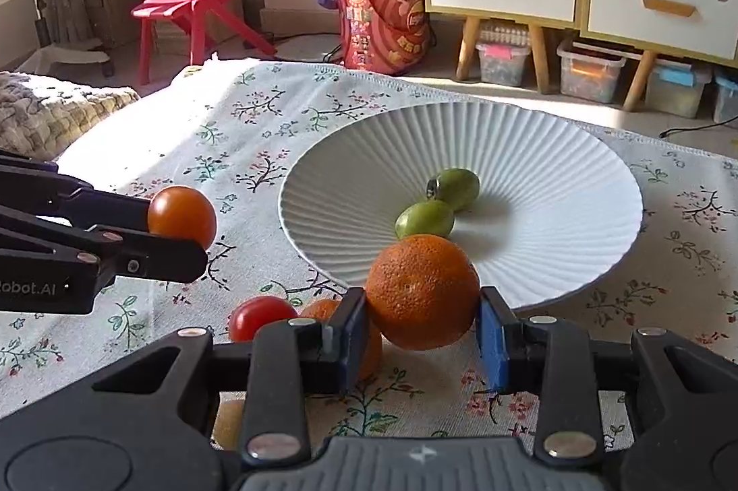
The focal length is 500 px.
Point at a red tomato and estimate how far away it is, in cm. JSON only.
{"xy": [247, 313], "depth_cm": 22.3}
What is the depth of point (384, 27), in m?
1.288
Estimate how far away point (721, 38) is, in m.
0.947
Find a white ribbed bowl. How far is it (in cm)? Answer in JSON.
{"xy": [554, 215], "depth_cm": 29.7}
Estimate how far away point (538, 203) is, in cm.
31.3
